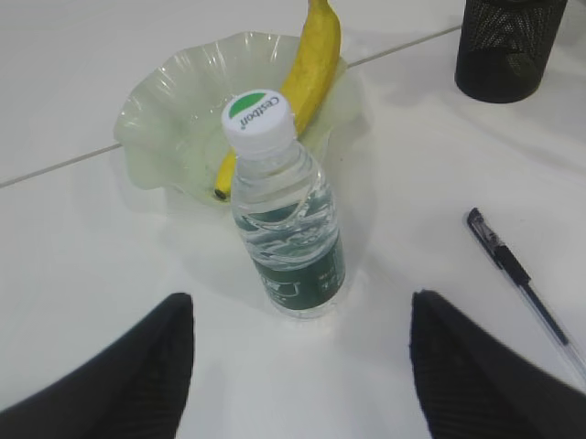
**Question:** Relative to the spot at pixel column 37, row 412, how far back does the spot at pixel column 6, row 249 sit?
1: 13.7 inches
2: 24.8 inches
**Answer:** 1

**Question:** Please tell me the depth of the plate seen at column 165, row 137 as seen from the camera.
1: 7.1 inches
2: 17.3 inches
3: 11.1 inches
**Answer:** 2

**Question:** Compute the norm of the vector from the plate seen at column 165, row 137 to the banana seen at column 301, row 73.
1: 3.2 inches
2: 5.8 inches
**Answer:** 2

